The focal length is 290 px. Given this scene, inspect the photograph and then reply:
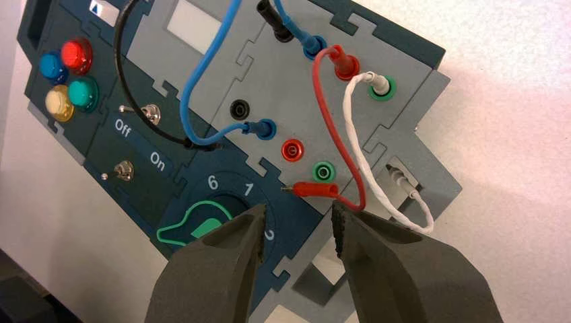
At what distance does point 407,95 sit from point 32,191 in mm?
551

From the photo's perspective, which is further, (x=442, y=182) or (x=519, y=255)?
(x=519, y=255)

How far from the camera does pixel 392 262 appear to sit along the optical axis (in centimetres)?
8.1

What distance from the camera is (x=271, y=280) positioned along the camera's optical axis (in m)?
0.188

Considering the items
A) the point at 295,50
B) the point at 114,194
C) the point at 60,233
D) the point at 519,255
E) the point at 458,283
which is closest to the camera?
the point at 458,283

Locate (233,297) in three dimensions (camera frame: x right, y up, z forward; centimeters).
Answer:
(-1.3, -3.5, 7.3)

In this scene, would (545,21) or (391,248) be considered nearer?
(391,248)

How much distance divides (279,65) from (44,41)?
0.248m

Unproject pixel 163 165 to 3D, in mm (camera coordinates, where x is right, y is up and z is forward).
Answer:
(-92, -4, 219)

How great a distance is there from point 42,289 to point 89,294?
0.373ft

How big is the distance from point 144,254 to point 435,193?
340 millimetres

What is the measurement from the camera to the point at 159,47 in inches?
8.44

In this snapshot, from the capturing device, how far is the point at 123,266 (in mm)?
371

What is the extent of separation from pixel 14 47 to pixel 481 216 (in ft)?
2.108

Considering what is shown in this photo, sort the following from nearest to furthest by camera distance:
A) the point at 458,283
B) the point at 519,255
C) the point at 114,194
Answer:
the point at 458,283 < the point at 519,255 < the point at 114,194

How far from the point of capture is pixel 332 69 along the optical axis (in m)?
0.165

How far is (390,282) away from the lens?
0.270ft

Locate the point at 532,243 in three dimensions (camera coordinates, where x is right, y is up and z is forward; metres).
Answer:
(0.177, -0.060, 0.202)

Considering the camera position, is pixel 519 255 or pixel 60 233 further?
pixel 60 233

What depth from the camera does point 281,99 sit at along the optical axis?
178mm

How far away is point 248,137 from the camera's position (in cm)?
18.9

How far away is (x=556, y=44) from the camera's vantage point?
191mm

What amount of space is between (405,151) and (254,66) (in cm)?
10.6
